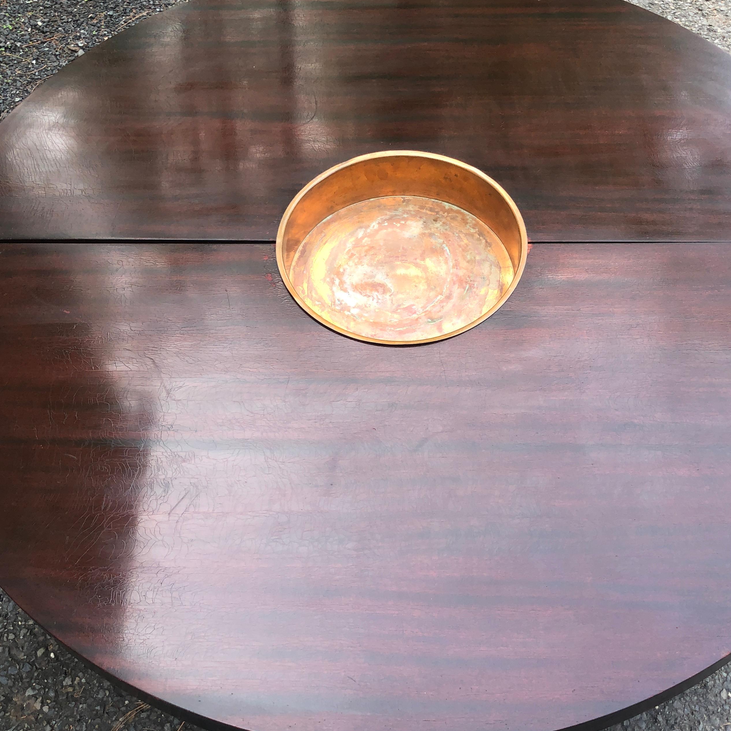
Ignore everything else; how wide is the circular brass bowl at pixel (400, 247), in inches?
13.0 inches
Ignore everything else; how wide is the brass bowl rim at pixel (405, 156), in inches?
12.3 inches
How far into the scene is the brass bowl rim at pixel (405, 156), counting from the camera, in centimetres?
127.4 centimetres
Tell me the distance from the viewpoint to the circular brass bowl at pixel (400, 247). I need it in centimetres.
133.1 centimetres
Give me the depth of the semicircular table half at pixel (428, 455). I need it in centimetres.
103.8 centimetres
